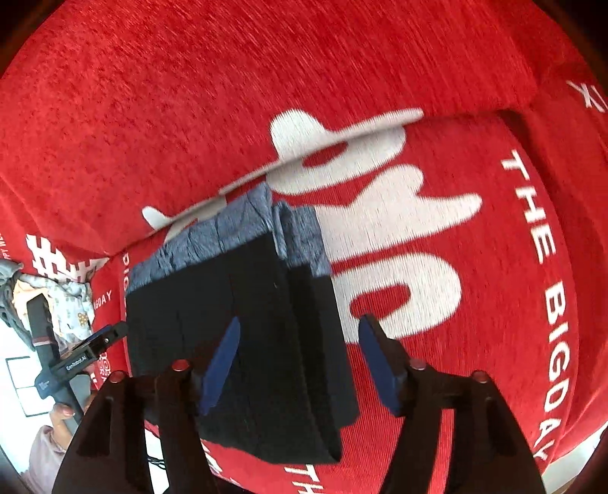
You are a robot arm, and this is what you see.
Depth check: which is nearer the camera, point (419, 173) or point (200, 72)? point (200, 72)
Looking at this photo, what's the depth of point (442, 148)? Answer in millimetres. 165 millimetres
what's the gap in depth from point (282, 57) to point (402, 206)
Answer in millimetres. 60 millimetres
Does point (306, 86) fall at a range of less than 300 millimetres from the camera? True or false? true
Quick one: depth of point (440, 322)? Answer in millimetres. 153 millimetres
